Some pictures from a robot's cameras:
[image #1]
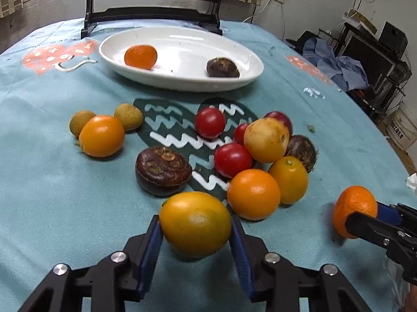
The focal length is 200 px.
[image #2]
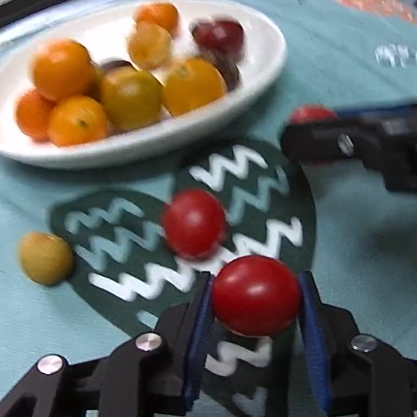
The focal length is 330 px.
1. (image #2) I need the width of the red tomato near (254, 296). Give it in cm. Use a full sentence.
Edge to edge, the red tomato near (254, 296) spans 3.0 centimetres.
